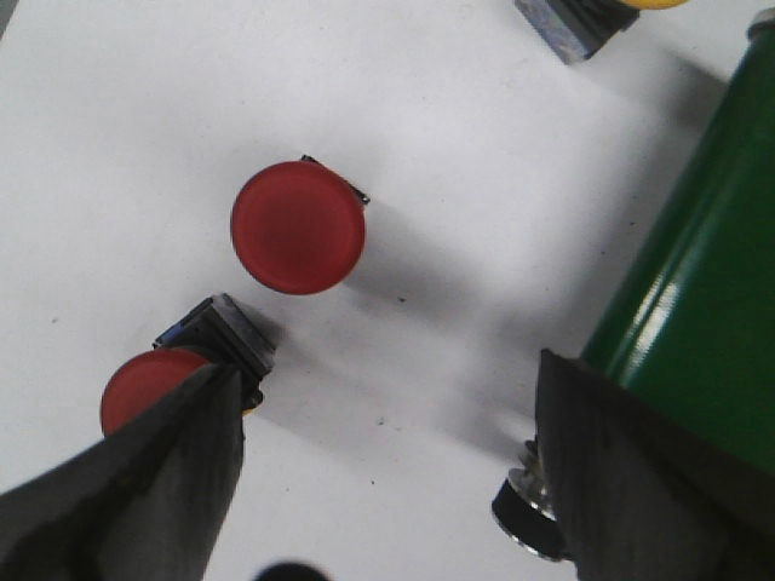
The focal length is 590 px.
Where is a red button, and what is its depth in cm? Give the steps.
Location: (297, 214)
Edge pixels: (231, 227), (365, 227)
Size in pixels = 365 − 231 = 134 px
Physical size ≈ 3.8 cm
Depth = focal length × physical size / size in pixels = 590 × 3.8 / 134 = 16.7 cm
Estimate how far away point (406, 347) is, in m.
0.25
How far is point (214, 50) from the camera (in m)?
0.23
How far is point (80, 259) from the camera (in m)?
0.24
